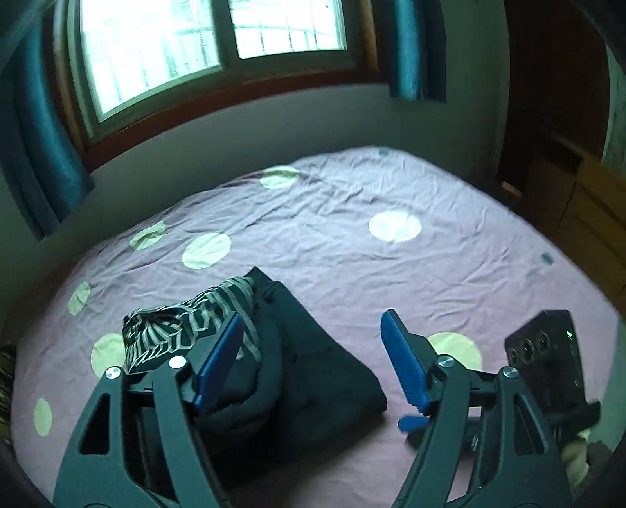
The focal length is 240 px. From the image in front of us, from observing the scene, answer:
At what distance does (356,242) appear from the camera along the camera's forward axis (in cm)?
42.4

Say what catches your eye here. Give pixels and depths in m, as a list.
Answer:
- striped garment (191,324): 0.263 m
- dark garment (313,370): 0.238 m
- bed sheet (391,273): 0.362 m

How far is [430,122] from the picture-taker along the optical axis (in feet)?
3.383

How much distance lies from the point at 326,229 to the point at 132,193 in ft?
2.085

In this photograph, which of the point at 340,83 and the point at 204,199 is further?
the point at 340,83

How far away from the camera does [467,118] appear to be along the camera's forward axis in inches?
45.07

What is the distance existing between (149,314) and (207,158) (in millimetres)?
563

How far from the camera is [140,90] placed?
0.504 meters

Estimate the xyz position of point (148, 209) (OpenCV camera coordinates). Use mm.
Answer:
(-536, -146, 651)

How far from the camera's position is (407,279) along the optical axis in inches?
13.84

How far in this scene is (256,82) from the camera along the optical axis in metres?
0.621

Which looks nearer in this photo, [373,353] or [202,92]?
[373,353]

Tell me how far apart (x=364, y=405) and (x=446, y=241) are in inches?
13.10

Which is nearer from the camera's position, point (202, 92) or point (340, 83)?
point (202, 92)

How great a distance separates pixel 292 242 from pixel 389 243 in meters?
0.174

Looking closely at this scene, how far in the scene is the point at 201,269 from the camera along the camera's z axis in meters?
0.412

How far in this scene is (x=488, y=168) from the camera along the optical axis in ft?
5.153

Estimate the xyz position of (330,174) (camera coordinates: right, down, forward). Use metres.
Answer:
(0.048, -0.210, 0.614)
